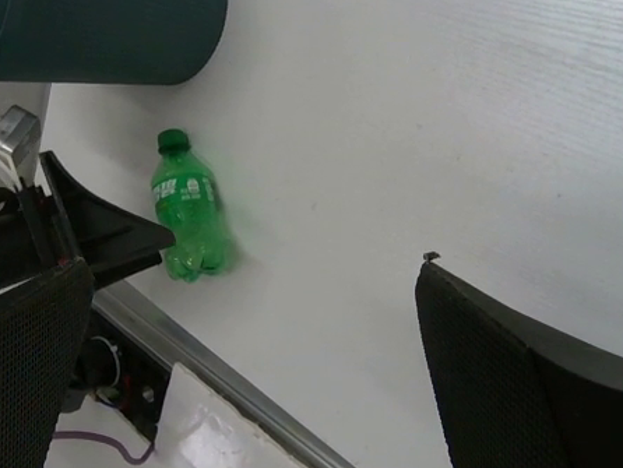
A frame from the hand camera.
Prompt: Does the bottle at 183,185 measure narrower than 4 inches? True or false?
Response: True.

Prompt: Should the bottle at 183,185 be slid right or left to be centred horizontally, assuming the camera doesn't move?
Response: Right.

